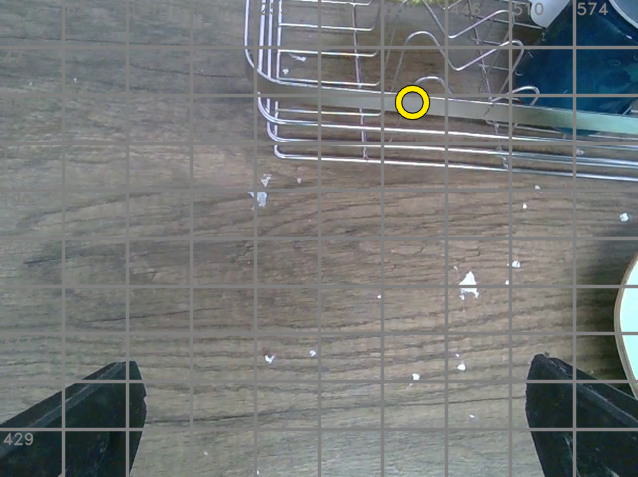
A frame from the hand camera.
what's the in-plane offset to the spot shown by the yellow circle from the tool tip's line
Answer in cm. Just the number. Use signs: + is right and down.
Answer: [4.2, -4.3]
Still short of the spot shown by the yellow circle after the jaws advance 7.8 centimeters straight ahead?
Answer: Yes.
